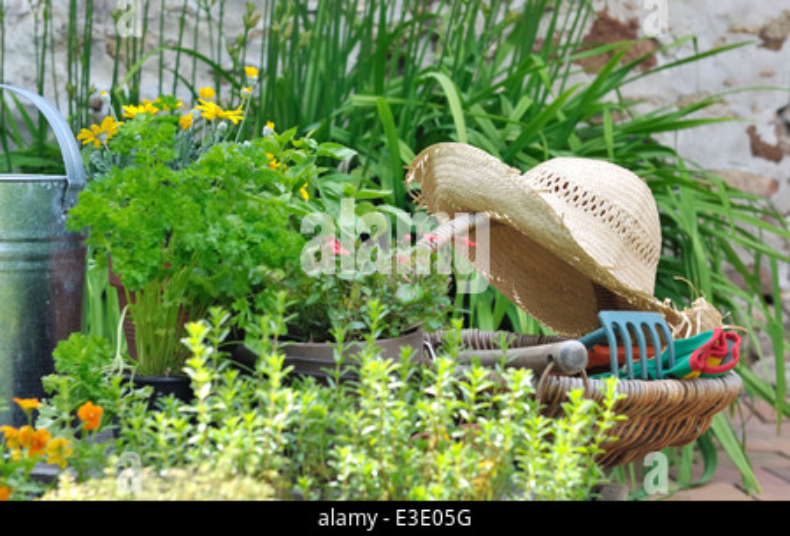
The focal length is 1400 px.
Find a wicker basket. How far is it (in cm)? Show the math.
Location: (638, 405)
Opposite edges: (430, 341), (708, 422)
Size in the image = √((708 - 430)² + (422 - 341)²) = 290 px
True size ≈ 33.1 cm
Depth = focal length × true size / size in the image = 1400 × 33.1 / 290 = 159.8 cm
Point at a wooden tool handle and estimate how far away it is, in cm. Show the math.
Location: (534, 357)
Opposite edges: (459, 357), (587, 357)
Size in the image = 587 - 459 = 128 px
True size ≈ 13.7 cm
Depth = focal length × true size / size in the image = 1400 × 13.7 / 128 = 149.8 cm
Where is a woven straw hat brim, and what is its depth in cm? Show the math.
Location: (531, 241)
Opposite edges: (418, 157), (671, 311)
Size in the image = √((671 - 418)² + (311 - 157)²) = 296 px
True size ≈ 38.8 cm
Depth = focal length × true size / size in the image = 1400 × 38.8 / 296 = 183.5 cm
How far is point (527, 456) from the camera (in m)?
1.338
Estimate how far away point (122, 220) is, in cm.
149.5
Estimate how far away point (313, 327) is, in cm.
160.6
